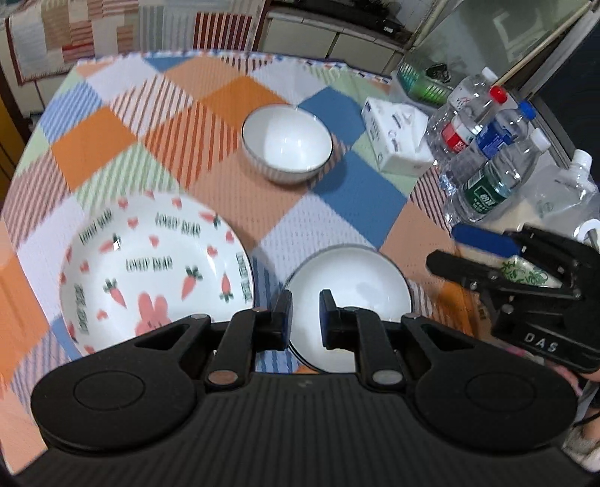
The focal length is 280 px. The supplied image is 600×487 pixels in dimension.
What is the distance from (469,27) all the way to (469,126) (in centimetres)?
166.8

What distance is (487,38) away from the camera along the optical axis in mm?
1233

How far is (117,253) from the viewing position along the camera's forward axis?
9.71 inches

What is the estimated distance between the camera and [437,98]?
48.0cm

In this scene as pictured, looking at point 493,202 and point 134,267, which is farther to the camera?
point 493,202

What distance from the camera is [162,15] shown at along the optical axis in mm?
816

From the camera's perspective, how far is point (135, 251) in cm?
25.6

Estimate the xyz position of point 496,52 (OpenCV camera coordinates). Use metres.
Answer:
(1.341, -1.247, 1.280)

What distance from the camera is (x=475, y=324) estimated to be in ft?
1.169

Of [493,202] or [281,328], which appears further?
[493,202]

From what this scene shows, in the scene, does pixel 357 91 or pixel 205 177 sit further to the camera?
pixel 357 91

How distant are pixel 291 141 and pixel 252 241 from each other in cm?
16.0

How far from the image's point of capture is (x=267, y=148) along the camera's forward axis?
1.265 feet

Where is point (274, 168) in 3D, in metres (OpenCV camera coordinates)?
(-0.032, -0.073, 0.312)

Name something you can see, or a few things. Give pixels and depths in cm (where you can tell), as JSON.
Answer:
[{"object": "carrot-and-rabbit patterned plate", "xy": [158, 266], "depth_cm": 25.9}, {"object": "white tissue box", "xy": [398, 135], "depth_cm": 41.4}, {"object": "plastic bag", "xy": [563, 202]}, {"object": "single white bowl", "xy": [287, 144], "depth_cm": 39.0}]

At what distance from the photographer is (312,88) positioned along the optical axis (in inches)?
19.58

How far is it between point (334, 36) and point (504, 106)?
1.073m

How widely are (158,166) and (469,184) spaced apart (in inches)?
18.08
